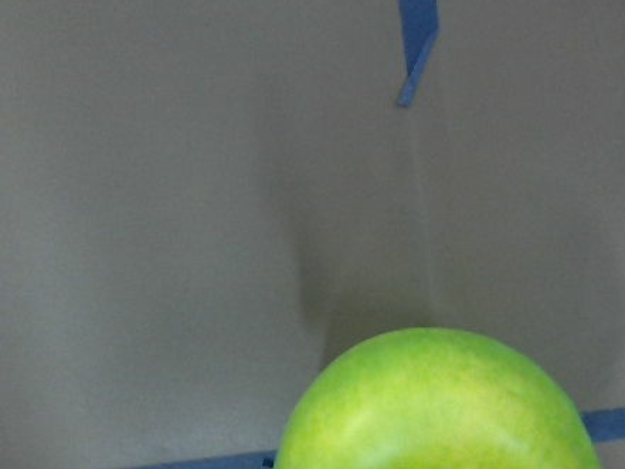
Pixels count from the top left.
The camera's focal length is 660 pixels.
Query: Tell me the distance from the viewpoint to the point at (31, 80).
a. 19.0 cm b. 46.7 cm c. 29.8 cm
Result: a
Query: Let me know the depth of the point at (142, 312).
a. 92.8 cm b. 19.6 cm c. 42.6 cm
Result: b
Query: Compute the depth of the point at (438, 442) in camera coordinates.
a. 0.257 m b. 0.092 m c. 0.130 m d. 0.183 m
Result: c
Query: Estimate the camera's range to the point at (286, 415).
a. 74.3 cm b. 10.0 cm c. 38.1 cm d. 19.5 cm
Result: d
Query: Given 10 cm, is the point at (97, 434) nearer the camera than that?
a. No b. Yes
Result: a
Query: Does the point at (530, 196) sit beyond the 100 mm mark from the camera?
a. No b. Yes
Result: b
